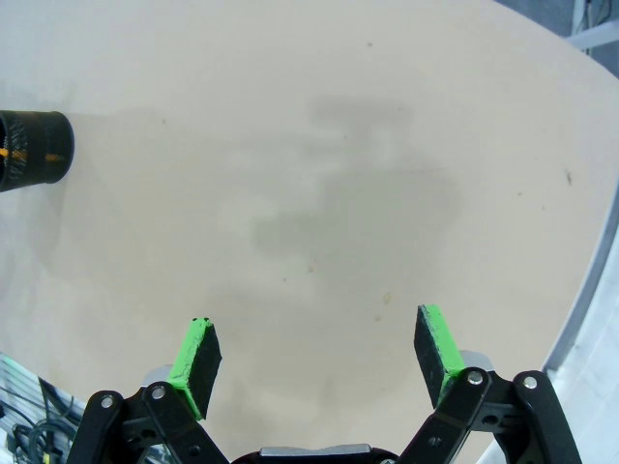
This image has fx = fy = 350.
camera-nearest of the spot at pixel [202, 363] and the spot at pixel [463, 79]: spot at pixel [202, 363]
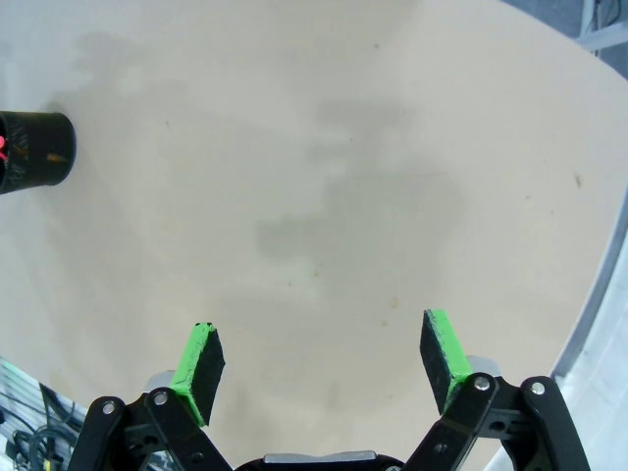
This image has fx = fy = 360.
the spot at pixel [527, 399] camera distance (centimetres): 8.4
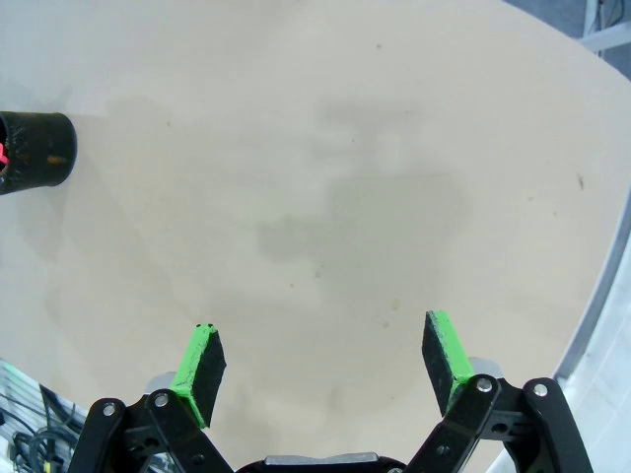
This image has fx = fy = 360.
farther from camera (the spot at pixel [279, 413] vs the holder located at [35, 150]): spot at pixel [279, 413]
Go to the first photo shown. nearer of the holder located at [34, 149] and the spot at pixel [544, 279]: holder located at [34, 149]
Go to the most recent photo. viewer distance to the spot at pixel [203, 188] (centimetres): 30.8
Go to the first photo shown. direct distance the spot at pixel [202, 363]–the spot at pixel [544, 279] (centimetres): 35.0
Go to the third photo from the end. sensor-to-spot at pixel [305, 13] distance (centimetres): 26.8
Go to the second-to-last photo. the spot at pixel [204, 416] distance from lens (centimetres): 10.2
